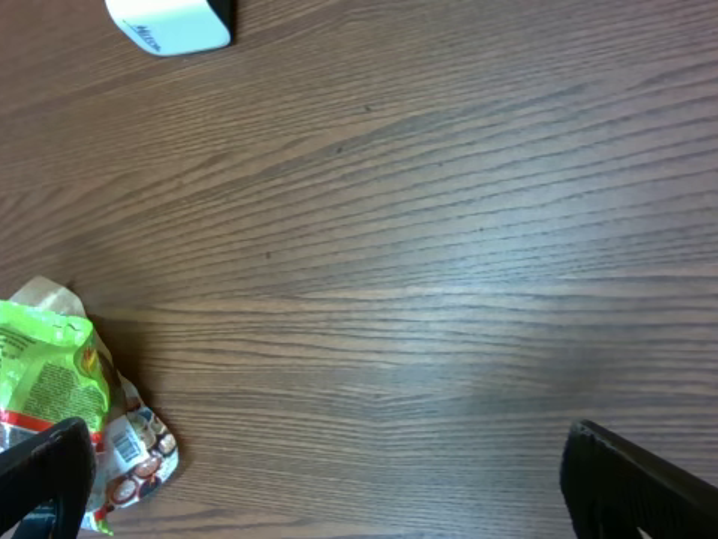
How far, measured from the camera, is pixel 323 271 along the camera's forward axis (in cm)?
35.9

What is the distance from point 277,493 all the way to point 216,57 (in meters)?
0.354

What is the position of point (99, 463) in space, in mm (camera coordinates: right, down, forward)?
(-203, 151, 363)

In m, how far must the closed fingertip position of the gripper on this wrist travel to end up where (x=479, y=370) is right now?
0.245

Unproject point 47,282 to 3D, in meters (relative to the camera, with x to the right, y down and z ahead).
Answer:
(-0.294, 0.012, 0.435)

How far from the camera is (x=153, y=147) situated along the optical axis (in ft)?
1.361

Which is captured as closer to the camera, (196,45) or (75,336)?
(75,336)

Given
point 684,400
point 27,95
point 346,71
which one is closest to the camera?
point 684,400

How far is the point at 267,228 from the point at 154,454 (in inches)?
7.94

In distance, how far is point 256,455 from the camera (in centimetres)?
36.8

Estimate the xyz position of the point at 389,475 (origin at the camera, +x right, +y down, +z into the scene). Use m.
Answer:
(0.020, 0.142, 0.337)

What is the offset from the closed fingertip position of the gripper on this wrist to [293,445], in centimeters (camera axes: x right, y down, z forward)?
(-4.2, 9.7, 26.5)

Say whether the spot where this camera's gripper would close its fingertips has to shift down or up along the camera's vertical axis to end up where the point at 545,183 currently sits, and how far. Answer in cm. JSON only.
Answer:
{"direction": "up", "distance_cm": 8.9}

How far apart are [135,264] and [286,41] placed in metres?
0.228

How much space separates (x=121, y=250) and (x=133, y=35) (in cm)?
18.2

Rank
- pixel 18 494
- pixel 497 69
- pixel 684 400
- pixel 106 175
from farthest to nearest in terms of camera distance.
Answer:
pixel 106 175 → pixel 497 69 → pixel 684 400 → pixel 18 494

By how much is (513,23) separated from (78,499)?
1.159 feet

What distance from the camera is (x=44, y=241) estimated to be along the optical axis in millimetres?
450

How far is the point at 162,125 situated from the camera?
0.413 m

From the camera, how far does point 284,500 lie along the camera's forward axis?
1.178 feet

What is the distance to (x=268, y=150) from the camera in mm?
380

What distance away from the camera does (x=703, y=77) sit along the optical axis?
0.294 m

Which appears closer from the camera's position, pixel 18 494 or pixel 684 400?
pixel 18 494

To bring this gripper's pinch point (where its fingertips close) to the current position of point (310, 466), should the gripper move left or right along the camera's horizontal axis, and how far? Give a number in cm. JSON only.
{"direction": "left", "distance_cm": 2.9}

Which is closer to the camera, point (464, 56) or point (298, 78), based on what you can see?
point (464, 56)

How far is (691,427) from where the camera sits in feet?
0.939

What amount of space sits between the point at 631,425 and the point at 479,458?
0.091m
